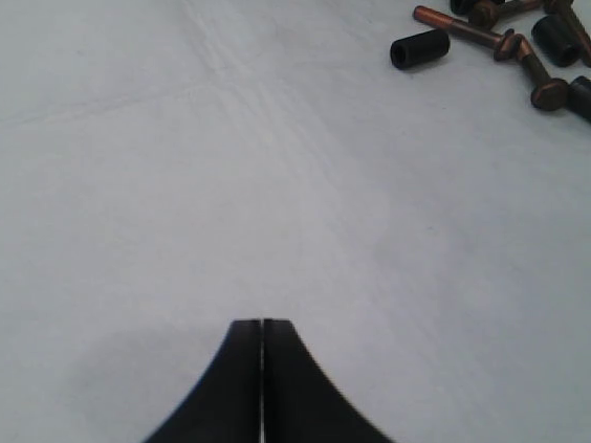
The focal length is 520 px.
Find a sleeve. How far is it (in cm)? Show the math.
Location: (420, 49)
Edge pixels: (391, 58), (449, 41)
Size in pixels = √((449 - 391)² + (58 - 41)²) = 60 px
Real size ≈ 3.9 cm
Depth = focal length × real size / size in pixels = 520 × 3.9 / 60 = 33.8 cm
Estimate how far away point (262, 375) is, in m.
0.100
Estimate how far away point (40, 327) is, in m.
0.213
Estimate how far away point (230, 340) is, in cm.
10.3
